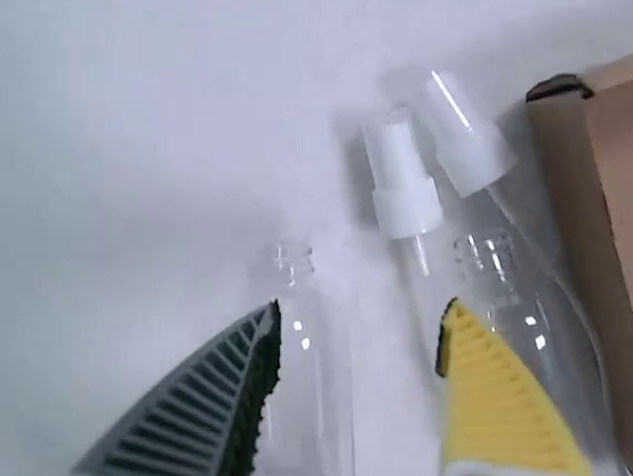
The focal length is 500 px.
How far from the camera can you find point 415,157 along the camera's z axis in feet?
0.630

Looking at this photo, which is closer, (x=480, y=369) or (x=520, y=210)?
(x=480, y=369)

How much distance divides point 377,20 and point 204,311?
5.46 inches

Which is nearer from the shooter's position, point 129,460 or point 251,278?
point 129,460

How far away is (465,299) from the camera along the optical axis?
0.673ft

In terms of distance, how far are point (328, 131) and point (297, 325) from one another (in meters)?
0.082

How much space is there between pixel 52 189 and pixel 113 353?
7.7cm

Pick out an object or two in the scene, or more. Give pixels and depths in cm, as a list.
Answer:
- uncapped bottle (294, 263): 21.1 cm
- capped bottle (541, 288): 20.1 cm

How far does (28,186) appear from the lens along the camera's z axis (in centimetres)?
22.1

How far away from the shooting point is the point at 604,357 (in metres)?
0.185

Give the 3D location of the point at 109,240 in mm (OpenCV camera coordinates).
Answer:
(-90, 1, 220)

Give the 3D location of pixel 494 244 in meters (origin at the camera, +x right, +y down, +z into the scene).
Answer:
(0.071, 0.002, 0.201)

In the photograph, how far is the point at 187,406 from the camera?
0.318 ft

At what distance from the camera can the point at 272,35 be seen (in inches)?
7.89

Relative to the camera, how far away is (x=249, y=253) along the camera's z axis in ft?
0.699

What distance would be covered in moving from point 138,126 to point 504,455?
186mm

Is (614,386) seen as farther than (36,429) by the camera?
No

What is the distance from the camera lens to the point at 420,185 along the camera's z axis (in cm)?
19.0
